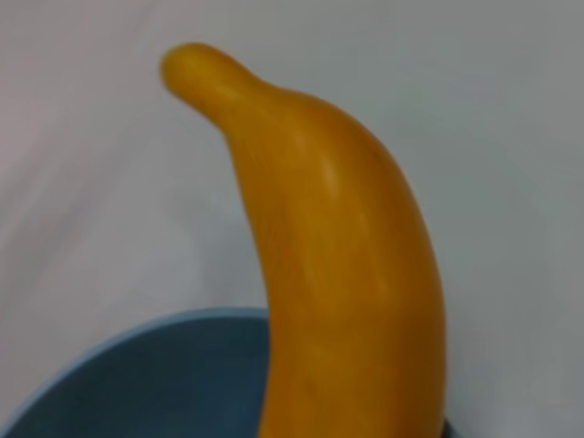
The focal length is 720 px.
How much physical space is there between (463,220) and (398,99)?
0.200 feet

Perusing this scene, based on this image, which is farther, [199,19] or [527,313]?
[199,19]

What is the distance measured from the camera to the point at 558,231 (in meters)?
0.254

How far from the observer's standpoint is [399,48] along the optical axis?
304 millimetres

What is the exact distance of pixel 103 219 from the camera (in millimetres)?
299

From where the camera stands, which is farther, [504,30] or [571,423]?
[504,30]

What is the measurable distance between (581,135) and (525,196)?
0.033 m

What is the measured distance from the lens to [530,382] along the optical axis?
23.4cm

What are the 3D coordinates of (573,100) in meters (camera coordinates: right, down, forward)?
(0.108, -0.046, 0.273)

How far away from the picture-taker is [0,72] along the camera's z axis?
1.170 ft

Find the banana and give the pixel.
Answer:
(331,289)

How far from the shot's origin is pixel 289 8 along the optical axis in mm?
328

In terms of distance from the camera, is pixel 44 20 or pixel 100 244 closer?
pixel 100 244

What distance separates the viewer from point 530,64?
0.284 m

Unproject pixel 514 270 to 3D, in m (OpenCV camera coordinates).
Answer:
(0.078, 0.018, 0.252)

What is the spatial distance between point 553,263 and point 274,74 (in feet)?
0.463

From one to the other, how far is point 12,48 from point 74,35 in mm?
33

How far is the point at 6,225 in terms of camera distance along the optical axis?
0.310 metres
